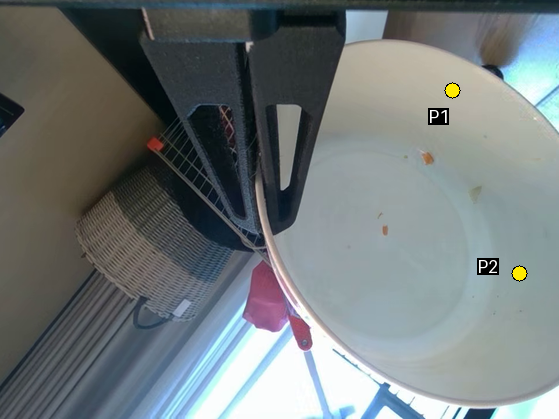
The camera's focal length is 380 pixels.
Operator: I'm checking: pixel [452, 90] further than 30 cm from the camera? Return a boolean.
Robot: false
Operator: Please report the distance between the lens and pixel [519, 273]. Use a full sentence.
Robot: Pixel [519, 273] lies at roughly 15.3 cm from the camera.
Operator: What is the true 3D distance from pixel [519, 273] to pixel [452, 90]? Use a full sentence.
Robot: As the crow flies, pixel [519, 273] to pixel [452, 90] is 8.4 cm.
